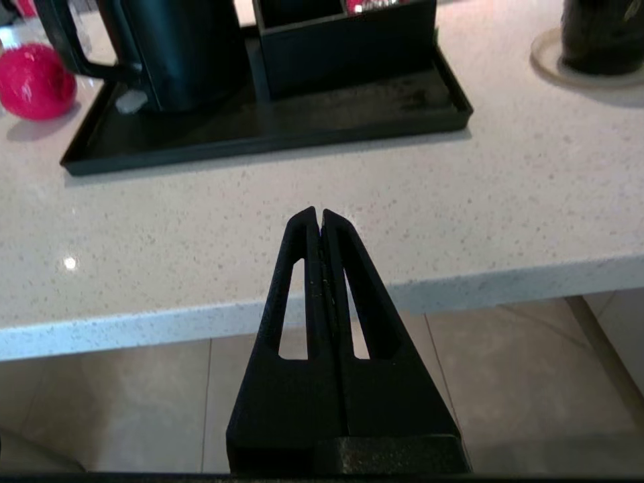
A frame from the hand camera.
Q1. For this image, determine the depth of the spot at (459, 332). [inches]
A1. 46.3 inches

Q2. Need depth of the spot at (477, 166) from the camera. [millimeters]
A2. 346 millimeters

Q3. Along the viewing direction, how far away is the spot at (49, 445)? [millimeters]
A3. 1051 millimeters

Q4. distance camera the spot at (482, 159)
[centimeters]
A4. 35.1 centimeters

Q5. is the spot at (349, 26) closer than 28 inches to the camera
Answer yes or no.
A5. Yes

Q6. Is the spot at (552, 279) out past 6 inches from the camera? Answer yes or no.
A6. Yes

